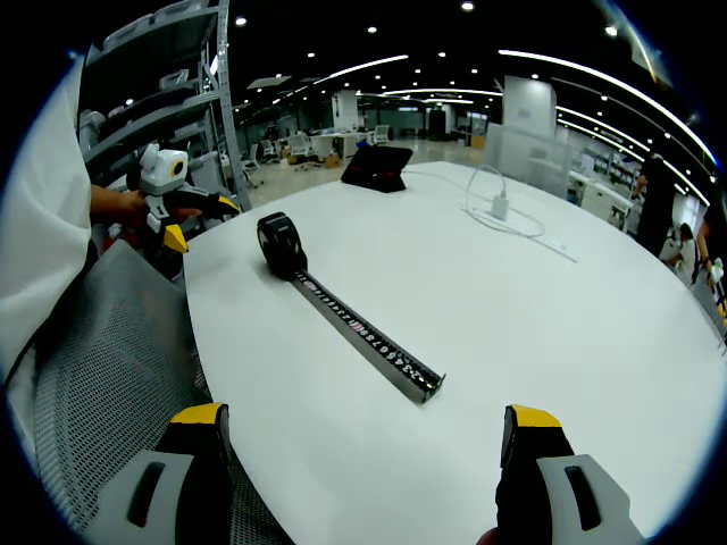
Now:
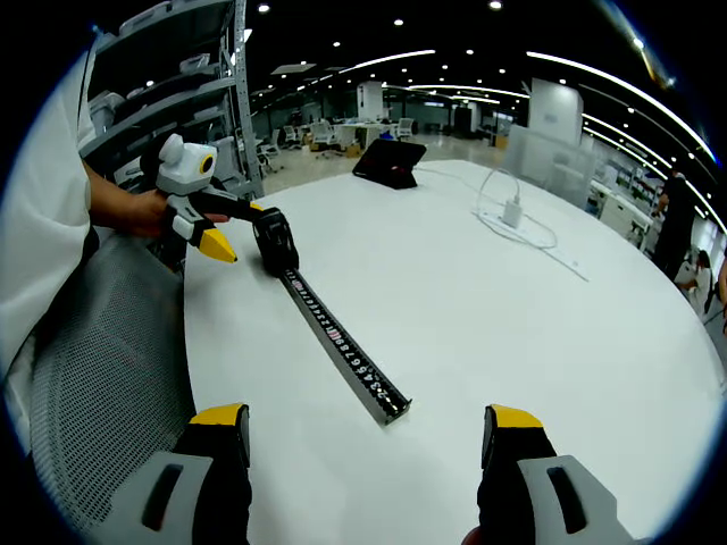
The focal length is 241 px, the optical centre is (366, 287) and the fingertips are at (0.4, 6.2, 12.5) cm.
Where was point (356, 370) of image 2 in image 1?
[386, 356]
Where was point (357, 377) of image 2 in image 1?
[388, 362]
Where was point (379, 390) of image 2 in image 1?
[412, 371]
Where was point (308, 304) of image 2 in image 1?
[325, 302]
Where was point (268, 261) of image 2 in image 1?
[275, 265]
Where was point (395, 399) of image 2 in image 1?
[428, 378]
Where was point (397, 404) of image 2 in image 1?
[430, 382]
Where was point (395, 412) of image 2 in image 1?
[431, 389]
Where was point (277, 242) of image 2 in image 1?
[287, 245]
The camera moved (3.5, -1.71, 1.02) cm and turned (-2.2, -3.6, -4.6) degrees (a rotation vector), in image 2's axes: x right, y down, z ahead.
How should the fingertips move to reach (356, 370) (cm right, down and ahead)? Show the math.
Same point in image 1: (386, 356)
Lens distortion: small
Without the rotation = (386, 356) rotated by (2.2, 3.6, 4.6) degrees = (396, 348)
Disparity in x = 396 - 356 = 40 px
Pixels from centre = 396 - 366 = 30 px
Depth = (focal length * move right - pixels from centre * move ahead) / disparity = (241 * 3.5 - 30 * 1.02) / 40 = (843.5 - 30.6) / 40 = 812.9 / 40 = 20.3 cm
Right of the camera ~ -0.9 cm
Down from the camera ~ 7.3 cm
Offset = (right, down, depth) - fingertips = (-0.9, 7.3, 20.3) - (0.4, 6.2, 12.5) = (-1.3, 1.1, 7.8) cm
Would the fingertips close on that exact spot? no
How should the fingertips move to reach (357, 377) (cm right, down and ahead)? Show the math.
Same point in image 1: (388, 362)
Lens distortion: small
Without the rotation = (388, 362) rotated by (2.2, 3.6, 4.6) degrees = (397, 355)
Disparity in x = 397 - 357 = 40 px
Pixels from centre = 397 - 366 = 31 px
Depth = (focal length * move right - pixels from centre * move ahead) / disparity = (241 * 3.5 - 31 * 1.02) / 40 = (843.5 - 31.62) / 40 = 811.88 / 40 = 20.3 cm
Right of the camera ~ -0.8 cm
Down from the camera ~ 8.0 cm
Offset = (right, down, depth) - fingertips = (-0.8, 8.0, 20.3) - (0.4, 6.2, 12.5) = (-1.2, 1.8, 7.8) cm
Would the fingertips close on that exact spot? no
